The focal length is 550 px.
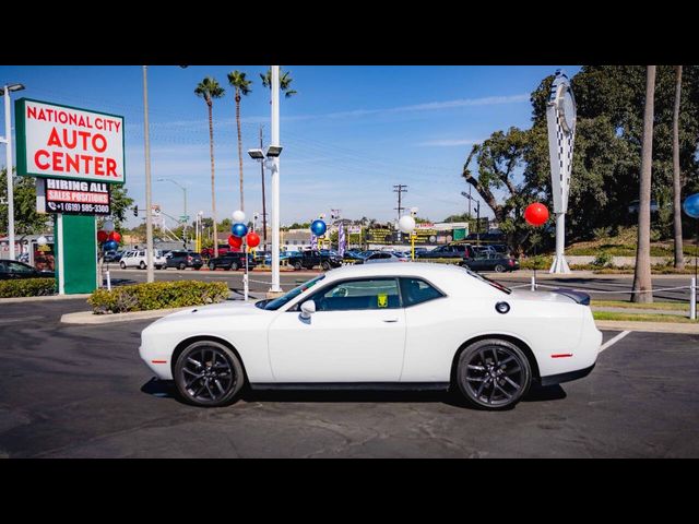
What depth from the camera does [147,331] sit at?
5992mm

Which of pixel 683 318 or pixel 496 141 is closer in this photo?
pixel 683 318

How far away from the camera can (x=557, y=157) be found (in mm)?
21234

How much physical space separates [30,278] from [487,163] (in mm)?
32545

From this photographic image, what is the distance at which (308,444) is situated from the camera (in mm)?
4762

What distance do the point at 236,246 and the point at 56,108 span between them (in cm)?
882

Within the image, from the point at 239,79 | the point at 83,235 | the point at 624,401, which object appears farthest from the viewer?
the point at 239,79

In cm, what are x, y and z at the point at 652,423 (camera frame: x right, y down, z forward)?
(291, 155, 527)

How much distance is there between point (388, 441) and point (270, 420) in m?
1.27

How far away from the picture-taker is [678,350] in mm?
8828

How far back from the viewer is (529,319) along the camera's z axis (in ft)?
18.1

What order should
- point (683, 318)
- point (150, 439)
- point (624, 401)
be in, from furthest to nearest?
point (683, 318) → point (624, 401) → point (150, 439)

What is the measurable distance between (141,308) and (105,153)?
10389 mm

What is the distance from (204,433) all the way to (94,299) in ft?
32.4

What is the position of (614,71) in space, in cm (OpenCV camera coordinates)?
(2170, -1561, 4491)

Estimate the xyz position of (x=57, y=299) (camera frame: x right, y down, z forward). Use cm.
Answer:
(-1069, 138, 2006)

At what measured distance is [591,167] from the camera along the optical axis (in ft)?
139

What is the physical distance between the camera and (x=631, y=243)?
4159cm

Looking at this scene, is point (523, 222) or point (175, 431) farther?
point (523, 222)

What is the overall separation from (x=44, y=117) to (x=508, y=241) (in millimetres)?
34099

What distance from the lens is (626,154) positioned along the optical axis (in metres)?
42.1

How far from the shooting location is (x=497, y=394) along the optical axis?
18.4 feet

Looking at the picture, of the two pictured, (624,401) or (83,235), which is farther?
(83,235)
